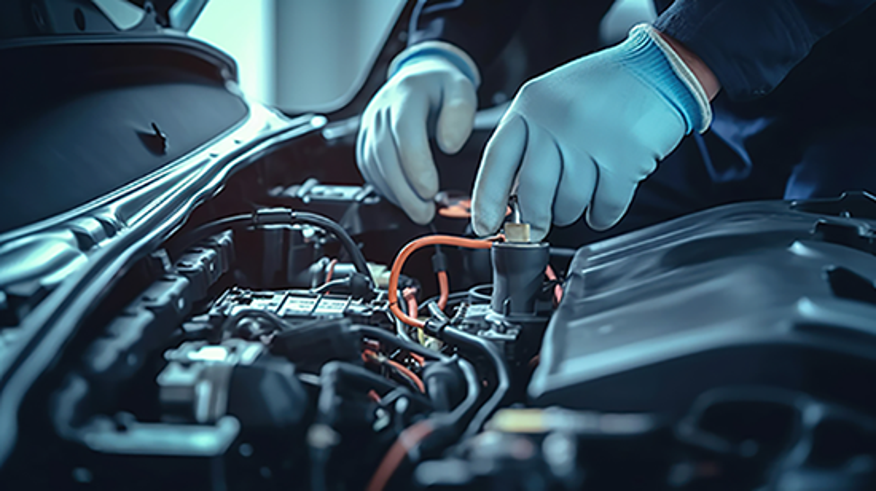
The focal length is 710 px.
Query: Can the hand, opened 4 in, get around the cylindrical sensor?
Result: Yes.
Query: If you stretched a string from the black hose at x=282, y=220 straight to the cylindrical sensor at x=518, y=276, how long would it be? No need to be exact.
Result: Approx. 11 in.
